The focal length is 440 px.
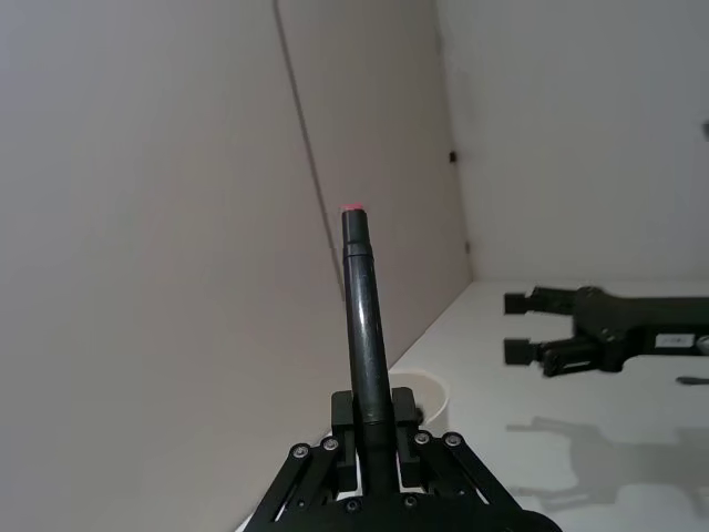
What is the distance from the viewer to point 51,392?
0.287 m

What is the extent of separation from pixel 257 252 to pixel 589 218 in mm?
580

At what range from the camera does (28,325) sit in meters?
0.277

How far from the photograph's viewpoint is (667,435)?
42.7 cm

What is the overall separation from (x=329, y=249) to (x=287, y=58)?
0.220m

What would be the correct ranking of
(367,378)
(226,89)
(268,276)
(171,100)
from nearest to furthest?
(367,378)
(171,100)
(226,89)
(268,276)

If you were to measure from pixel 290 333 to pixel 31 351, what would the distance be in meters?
0.239

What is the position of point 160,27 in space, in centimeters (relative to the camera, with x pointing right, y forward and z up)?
(-16.1, 35.4, 19.0)

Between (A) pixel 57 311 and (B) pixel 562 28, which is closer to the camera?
(A) pixel 57 311

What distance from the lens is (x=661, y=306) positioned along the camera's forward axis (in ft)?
1.013

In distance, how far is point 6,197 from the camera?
0.269 m

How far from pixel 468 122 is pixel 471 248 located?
0.244 meters

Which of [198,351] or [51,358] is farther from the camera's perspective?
[198,351]

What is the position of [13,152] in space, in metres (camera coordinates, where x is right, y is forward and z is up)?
(-0.216, 0.273, 0.068)

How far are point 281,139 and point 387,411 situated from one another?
0.370 metres

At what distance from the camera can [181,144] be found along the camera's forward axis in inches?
14.50

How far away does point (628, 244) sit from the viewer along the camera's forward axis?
716mm

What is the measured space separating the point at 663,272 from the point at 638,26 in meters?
0.376

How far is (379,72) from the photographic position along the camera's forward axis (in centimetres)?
62.4

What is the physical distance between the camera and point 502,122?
0.759 meters

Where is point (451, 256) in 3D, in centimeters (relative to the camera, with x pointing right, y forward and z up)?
(17.9, 82.1, 0.6)

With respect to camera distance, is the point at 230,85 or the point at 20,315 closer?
the point at 20,315

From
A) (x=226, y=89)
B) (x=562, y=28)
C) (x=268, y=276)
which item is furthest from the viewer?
(x=562, y=28)
